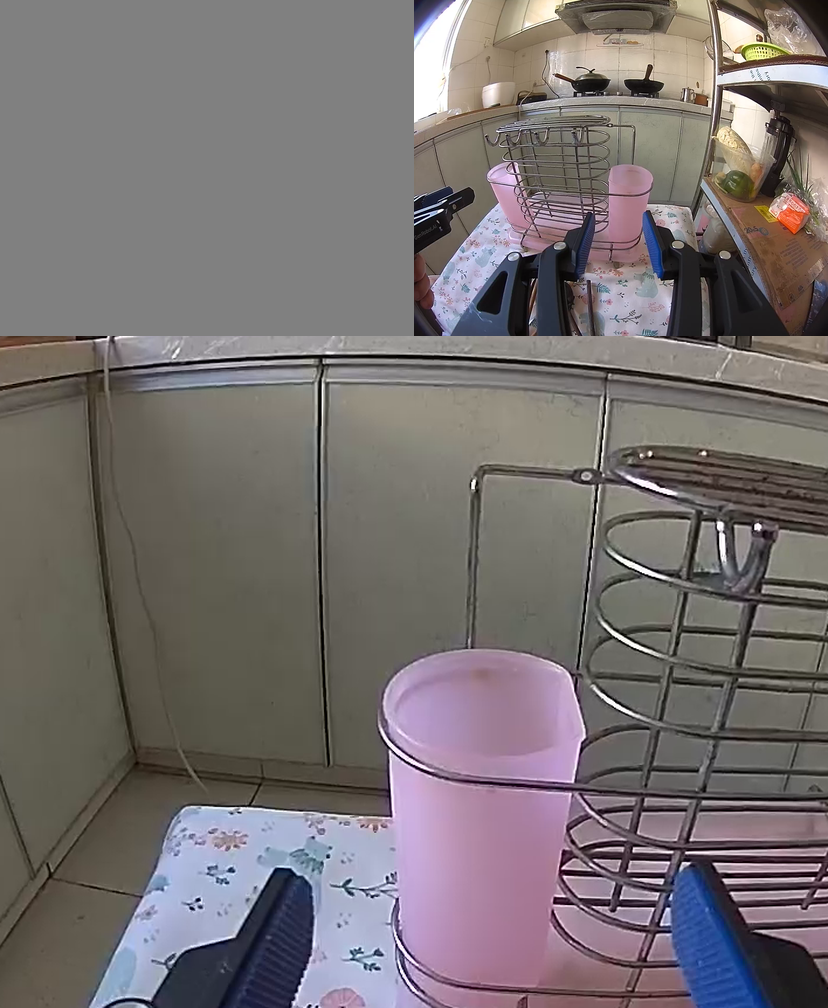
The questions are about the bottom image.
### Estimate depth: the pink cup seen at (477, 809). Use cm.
about 20.8 cm

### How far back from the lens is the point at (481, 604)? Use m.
about 1.062 m

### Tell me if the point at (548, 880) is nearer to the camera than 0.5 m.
yes

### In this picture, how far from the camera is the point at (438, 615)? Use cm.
about 107.9 cm

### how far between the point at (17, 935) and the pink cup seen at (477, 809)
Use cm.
about 96.9 cm

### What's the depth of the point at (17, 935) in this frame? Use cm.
about 88.7 cm

